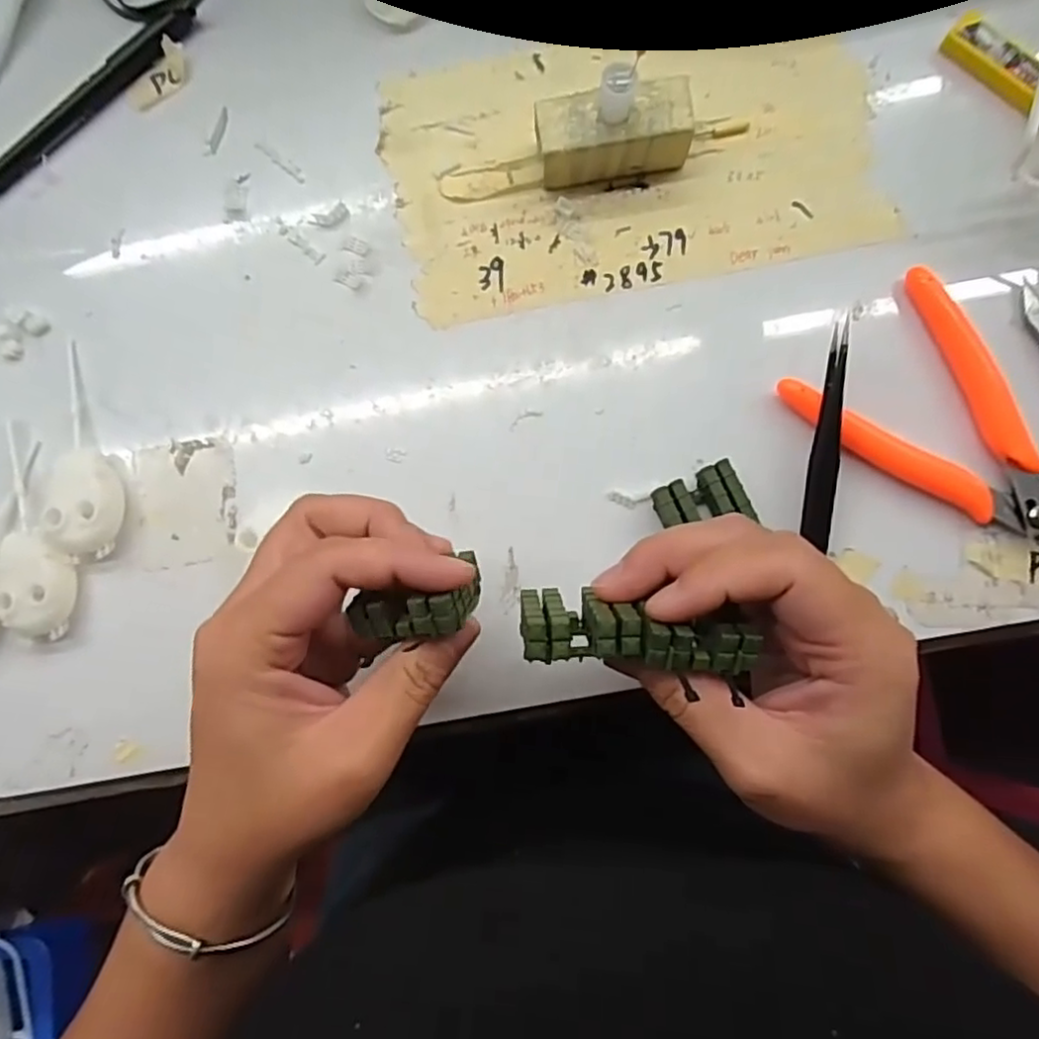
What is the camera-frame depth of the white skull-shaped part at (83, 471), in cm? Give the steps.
Opposite edges: (75, 341), (42, 531)
Real span across the view ≈ 8.3 cm
Span in pixels = √((75 - 42)² + (531 - 341)²) = 193 px
Focal length ≈ 660 px
Depth = focal length · real span / span in pixels = 660 · 8.3 / 193 = 28.4 cm
